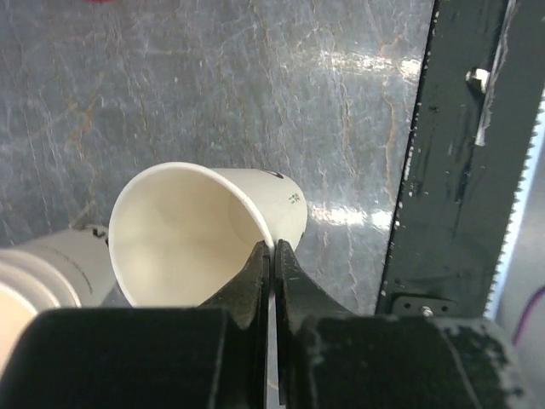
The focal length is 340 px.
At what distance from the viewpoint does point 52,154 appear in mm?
305

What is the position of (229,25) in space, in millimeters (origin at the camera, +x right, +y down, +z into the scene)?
(-42, -157, 288)

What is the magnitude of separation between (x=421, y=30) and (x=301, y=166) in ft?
0.528

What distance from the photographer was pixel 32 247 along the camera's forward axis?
234 millimetres

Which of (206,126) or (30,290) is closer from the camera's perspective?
(30,290)

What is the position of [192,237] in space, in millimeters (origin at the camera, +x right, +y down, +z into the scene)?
(-51, 19, 199)

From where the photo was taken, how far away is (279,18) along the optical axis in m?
0.288

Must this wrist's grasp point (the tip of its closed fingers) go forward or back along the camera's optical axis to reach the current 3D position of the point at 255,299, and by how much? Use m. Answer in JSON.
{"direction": "back", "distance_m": 0.065}

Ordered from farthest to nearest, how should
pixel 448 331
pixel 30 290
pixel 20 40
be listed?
pixel 20 40 → pixel 30 290 → pixel 448 331

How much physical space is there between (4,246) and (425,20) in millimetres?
448

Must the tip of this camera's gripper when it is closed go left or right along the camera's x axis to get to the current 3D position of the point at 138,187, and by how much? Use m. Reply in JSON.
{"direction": "left", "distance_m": 0.063}

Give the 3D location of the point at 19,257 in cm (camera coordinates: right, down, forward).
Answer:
(-16.9, 3.4, 21.6)

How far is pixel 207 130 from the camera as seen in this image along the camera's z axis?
1.005ft

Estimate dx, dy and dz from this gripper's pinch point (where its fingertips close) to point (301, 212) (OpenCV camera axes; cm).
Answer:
(1.7, -1.4, 7.1)

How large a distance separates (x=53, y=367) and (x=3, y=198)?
14.54 inches

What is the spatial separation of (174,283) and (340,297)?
215mm

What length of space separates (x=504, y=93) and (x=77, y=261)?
392 mm

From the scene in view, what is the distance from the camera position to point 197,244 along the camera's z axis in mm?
200

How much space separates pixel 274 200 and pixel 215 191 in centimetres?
5.5

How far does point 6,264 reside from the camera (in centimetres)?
20.4

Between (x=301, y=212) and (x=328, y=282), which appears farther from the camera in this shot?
(x=328, y=282)

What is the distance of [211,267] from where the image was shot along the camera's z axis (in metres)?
0.198

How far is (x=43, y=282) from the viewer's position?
0.680 feet

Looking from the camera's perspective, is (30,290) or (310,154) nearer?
(30,290)

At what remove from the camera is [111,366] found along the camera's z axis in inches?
1.21

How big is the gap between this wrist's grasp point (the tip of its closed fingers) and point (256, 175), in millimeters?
47

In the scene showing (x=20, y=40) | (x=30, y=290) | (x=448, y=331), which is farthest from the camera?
(x=20, y=40)
